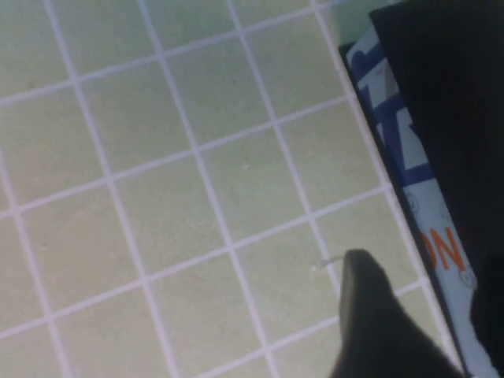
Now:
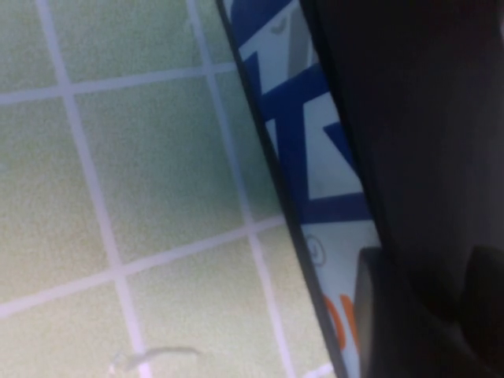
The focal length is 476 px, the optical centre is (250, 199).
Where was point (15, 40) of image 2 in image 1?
[247, 98]
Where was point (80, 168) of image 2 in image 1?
[285, 161]
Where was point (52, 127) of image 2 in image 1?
[269, 140]
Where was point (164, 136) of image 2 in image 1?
[327, 137]
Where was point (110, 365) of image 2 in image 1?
[312, 266]
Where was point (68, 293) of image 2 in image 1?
[287, 227]
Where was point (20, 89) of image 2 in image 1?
[252, 123]
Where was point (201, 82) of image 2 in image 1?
[346, 102]
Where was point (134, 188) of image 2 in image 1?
[314, 169]
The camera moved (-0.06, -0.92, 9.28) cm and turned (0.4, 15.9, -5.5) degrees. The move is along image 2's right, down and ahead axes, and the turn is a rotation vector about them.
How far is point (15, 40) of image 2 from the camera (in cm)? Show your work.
In image 1: (247, 98)
Lens distortion: small
With the camera's turn undone = (247, 98) rotated by (-0.4, -15.9, 5.5) degrees = (122, 91)
Parallax in x = 122 − 15 = 107 px
Pixels from centre = 122 − 250 = -128 px
Depth = (focal length × move right − pixels from centre × move ahead) ÷ parallax = (476 × (-0.06) − (-128) × 9.28) ÷ 107 = (-28.56 − (-1187.84)) ÷ 107 = 1159.28 ÷ 107 = 10.8 cm
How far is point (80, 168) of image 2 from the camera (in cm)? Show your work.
In image 1: (285, 161)
Lens distortion: small
With the camera's turn undone = (285, 161) rotated by (-0.4, -15.9, 5.5) degrees = (155, 161)
Parallax in x = 155 − 80 = 75 px
Pixels from centre = 155 − 250 = -95 px
Depth = (focal length × move right − pixels from centre × move ahead) ÷ parallax = (476 × (-0.06) − (-95) × 9.28) ÷ 75 = (-28.56 − (-881.6)) ÷ 75 = 853.04 ÷ 75 = 11.4 cm
